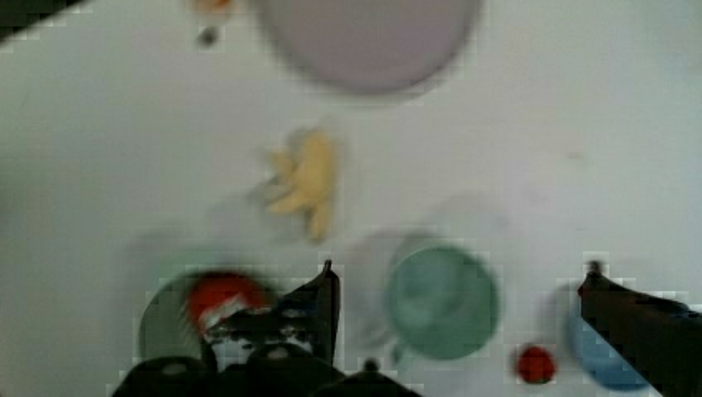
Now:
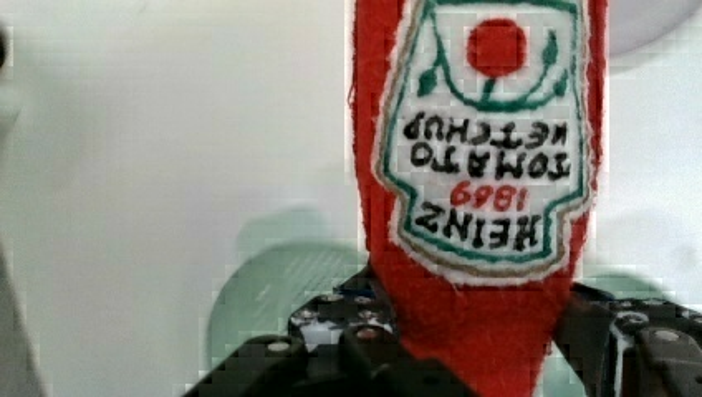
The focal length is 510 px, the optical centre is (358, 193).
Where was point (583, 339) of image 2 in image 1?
on the gripper
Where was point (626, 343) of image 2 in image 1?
on the gripper
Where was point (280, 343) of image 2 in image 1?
on the gripper
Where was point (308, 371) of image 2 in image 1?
on the gripper
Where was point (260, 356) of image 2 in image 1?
on the gripper
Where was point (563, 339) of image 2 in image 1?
on the gripper
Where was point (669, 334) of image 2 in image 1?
on the gripper
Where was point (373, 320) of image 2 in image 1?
on the gripper
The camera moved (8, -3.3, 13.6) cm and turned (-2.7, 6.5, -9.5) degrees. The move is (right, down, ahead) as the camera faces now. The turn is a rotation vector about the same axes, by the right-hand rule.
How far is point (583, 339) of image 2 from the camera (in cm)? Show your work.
Same point in image 1: it moves with the camera, so can't triangulate
Depth ≈ 13.4 cm
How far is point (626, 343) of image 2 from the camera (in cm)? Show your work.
Same point in image 1: it moves with the camera, so can't triangulate
Depth ≈ 11.5 cm
